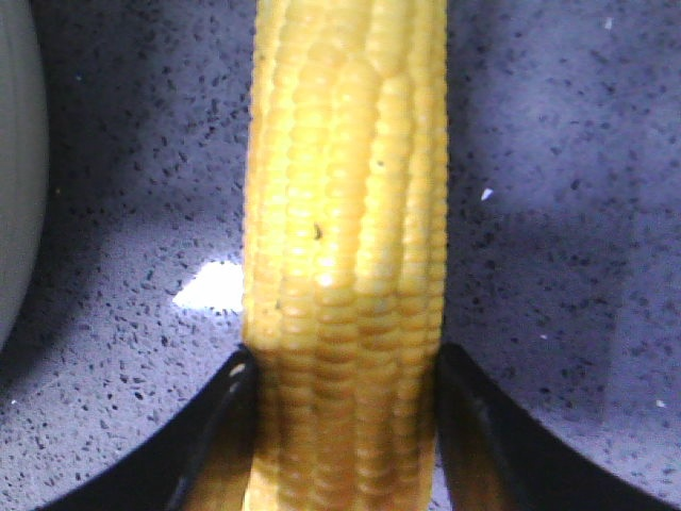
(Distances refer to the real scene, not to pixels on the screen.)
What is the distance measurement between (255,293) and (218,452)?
0.109ft

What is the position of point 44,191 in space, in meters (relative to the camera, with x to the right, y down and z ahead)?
(-0.080, -0.014, 0.140)

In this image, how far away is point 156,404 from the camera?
0.548 ft

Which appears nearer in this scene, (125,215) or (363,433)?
(363,433)

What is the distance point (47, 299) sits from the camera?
0.548 ft

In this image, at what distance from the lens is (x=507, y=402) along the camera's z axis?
0.293 ft

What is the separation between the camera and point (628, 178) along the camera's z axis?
14.2 cm

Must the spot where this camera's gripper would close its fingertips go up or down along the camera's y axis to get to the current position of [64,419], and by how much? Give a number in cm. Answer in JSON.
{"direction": "down", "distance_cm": 2.6}

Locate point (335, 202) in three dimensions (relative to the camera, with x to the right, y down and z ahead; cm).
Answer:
(-0.2, -0.8, 9.9)

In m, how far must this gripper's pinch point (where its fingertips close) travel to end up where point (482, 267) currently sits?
0.056

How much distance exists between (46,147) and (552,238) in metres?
0.140

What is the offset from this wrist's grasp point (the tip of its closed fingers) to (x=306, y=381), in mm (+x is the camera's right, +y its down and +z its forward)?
(-8, -4, -13)

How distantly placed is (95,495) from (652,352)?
14.2cm

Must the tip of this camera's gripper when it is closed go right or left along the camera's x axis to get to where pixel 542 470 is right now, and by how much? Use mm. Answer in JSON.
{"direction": "right", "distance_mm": 26}

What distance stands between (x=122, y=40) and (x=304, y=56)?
82 mm

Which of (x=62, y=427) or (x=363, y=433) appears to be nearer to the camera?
(x=363, y=433)

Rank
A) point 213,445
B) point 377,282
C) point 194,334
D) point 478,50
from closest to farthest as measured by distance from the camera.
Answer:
point 213,445
point 377,282
point 478,50
point 194,334

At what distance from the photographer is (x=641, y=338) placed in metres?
0.146

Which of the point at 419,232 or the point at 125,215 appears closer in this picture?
the point at 419,232

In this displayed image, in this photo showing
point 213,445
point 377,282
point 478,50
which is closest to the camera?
point 213,445

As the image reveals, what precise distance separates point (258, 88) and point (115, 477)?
0.075 meters

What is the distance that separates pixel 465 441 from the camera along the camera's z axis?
0.091m

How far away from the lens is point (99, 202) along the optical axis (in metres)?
0.161

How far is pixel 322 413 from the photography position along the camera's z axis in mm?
104

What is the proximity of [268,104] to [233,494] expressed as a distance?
73 millimetres

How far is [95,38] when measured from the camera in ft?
0.507

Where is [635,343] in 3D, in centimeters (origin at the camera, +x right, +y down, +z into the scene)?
(8.1, 2.8, 14.6)
